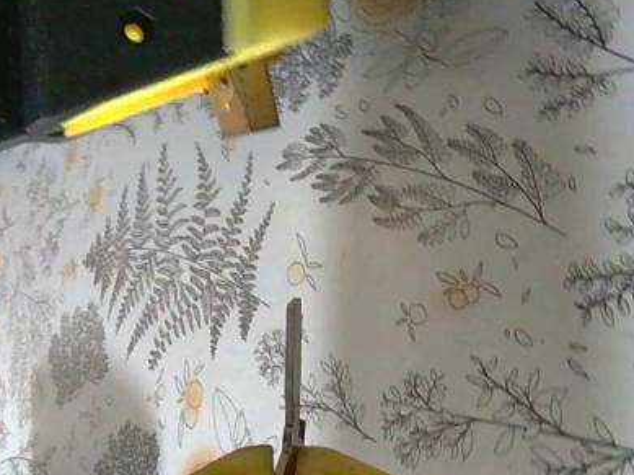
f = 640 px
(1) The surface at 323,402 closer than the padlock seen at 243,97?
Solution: nope
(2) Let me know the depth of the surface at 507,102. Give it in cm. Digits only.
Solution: 16.6
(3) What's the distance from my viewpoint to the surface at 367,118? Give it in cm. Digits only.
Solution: 20.2
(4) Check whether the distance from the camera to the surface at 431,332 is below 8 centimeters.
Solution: nope
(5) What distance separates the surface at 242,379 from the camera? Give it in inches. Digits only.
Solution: 8.6
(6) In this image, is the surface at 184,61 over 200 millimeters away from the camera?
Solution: nope
